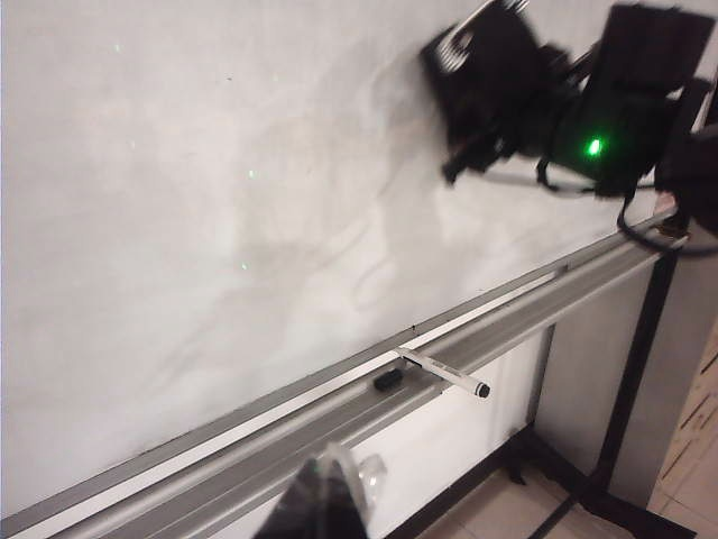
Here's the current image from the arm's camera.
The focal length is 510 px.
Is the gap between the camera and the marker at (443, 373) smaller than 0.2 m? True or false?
False
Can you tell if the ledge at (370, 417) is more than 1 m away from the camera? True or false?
False
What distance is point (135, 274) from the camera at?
0.362 m
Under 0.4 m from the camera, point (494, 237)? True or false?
False
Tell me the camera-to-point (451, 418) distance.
1.418 m
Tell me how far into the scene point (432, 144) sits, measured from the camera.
0.521 m
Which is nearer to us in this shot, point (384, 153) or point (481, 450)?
Point (384, 153)
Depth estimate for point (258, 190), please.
0.404 m
